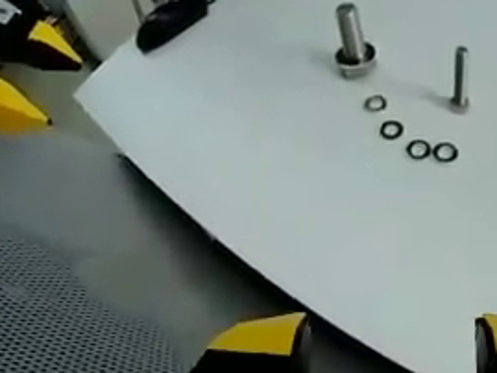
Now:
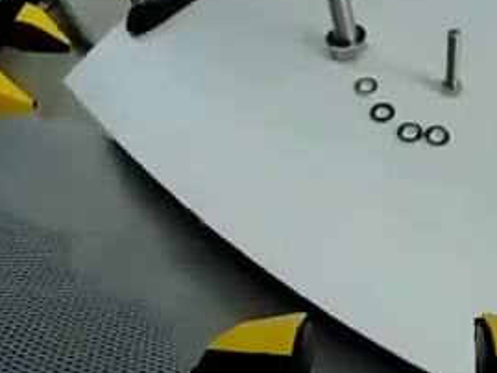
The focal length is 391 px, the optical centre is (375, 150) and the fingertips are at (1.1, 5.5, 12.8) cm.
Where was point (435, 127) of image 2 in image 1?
[443, 144]
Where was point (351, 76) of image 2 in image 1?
[361, 94]
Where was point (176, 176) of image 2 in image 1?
[187, 192]
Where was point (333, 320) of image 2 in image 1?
[335, 328]
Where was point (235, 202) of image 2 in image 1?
[245, 217]
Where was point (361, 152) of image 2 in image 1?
[368, 169]
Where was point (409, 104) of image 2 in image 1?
[417, 121]
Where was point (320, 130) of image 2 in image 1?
[328, 148]
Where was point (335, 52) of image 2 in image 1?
[344, 70]
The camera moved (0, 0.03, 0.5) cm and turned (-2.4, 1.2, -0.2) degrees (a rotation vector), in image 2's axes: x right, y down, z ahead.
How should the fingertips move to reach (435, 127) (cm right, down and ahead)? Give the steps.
Same point in image 1: (443, 144)
Lens distortion: small
With the camera's turn undone = (443, 144) rotated by (2.4, -1.2, 0.2) degrees = (435, 128)
Parallax in y = 128 − 127 = 1 px, too small to triangulate
Estimated depth ≈ 29.2 cm
Right of the camera = (x − centre x) × depth ÷ focal length = (435 − 375) × 29.2 ÷ 391 = 4.5 cm
Down from the camera = (y − centre y) × depth ÷ focal length = (127 − 150) × 29.2 ÷ 391 = -1.7 cm
Offset = (right, down, depth) − fingertips = (4.5, -1.7, 29.2) − (1.1, 5.5, 12.8) = (3.4, -7.2, 16.4) cm
Would the fingertips close on that exact spot? no
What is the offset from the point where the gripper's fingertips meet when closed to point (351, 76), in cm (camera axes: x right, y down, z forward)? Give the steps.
Same point in image 1: (361, 94)
Lens distortion: small
With the camera's turn undone = (361, 94) rotated by (2.4, -1.2, 0.2) degrees = (353, 77)
Parallax in x = 353 − 351 = 2 px, too small to triangulate
Estimated depth ≈ 33.4 cm
Right of the camera = (x − centre x) × depth ÷ focal length = (351 − 375) × 33.4 ÷ 391 = -2.1 cm
Down from the camera = (y − centre y) × depth ÷ focal length = (76 − 150) × 33.4 ÷ 391 = -6.3 cm
Offset = (right, down, depth) − fingertips = (-2.1, -6.3, 33.4) − (1.1, 5.5, 12.8) = (-3.2, -11.8, 20.6) cm
Would the fingertips close on that exact spot? no
